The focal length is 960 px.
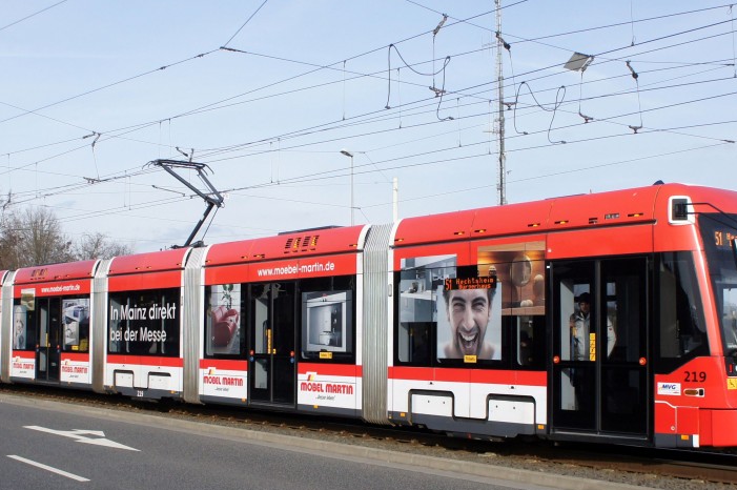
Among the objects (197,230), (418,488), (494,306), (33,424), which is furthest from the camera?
(197,230)

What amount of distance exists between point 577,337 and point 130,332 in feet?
41.8

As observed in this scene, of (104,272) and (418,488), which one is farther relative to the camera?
(104,272)

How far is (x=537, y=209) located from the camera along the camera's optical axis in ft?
42.6

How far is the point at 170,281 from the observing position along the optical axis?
20783mm

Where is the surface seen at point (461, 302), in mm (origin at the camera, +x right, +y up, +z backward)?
(1344, -831, -13813)

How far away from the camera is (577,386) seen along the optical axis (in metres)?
12.0

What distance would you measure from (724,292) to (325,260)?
7.50 m

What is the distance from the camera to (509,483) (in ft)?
34.9

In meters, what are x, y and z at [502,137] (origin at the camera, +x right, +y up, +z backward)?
(3.88, 3.12, -27.57)

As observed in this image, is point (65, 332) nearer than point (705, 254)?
No

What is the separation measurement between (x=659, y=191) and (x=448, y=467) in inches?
167

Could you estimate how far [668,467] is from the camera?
37.7ft

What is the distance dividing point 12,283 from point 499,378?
18.5 meters

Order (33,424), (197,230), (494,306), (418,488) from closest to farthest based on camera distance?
(418,488) → (494,306) → (33,424) → (197,230)

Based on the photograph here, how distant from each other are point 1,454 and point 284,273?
225 inches

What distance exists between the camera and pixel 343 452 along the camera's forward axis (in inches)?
519

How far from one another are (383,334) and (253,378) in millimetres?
3821

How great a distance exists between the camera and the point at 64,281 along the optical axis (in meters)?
25.0

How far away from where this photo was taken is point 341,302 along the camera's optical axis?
16107mm

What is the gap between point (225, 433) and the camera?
15.5m

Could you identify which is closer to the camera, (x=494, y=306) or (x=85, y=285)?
(x=494, y=306)

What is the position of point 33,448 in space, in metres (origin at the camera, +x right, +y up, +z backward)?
(-4.84, -2.95, -14.34)
